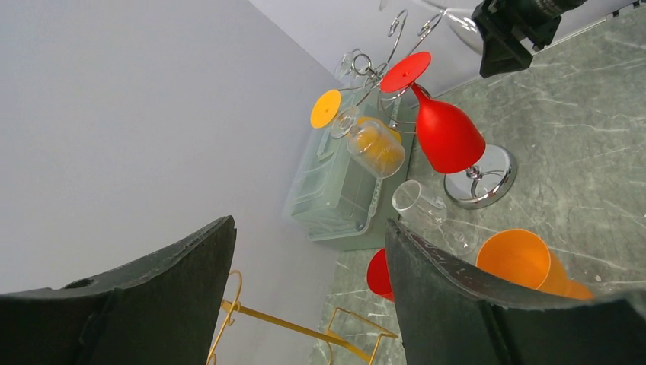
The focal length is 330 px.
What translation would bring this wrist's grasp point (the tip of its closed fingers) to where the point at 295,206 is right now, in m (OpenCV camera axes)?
(-0.058, 0.034, 0.634)

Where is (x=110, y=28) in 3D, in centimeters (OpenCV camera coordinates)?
(-44.1, -32.6, 67.8)

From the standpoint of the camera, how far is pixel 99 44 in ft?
2.166

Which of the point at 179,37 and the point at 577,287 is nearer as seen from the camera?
the point at 577,287

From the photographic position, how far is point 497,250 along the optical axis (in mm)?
420

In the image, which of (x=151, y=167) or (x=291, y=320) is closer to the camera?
(x=151, y=167)

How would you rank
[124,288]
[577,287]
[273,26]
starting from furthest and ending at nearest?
1. [273,26]
2. [577,287]
3. [124,288]

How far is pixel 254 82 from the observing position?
2.816ft

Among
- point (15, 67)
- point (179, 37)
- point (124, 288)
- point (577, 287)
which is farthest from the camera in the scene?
point (179, 37)

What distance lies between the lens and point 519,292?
2.69 inches

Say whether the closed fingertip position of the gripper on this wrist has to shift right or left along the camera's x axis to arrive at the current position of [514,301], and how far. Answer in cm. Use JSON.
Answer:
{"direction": "right", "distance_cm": 4.0}

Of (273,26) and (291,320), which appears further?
(273,26)

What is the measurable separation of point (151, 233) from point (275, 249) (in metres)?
0.278

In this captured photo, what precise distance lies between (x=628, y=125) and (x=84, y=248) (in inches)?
36.77

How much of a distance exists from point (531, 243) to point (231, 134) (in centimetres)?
64.5

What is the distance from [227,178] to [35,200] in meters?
0.344

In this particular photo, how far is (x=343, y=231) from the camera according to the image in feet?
2.420

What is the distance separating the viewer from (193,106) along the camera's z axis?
0.749m

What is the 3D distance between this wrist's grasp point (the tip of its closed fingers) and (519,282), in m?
0.407

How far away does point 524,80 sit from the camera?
715 mm

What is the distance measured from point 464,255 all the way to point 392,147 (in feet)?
0.819

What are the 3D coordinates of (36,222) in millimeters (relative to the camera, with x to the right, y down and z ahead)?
(-486, 64, 554)

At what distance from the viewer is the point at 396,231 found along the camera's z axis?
0.125 meters

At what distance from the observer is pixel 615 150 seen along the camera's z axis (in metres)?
0.507

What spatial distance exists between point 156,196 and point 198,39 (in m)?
0.394

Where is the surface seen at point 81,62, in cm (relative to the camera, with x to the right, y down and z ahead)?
(-47.1, -23.9, 63.6)

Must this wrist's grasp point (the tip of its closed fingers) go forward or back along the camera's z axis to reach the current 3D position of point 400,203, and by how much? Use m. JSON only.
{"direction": "forward", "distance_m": 0.405}
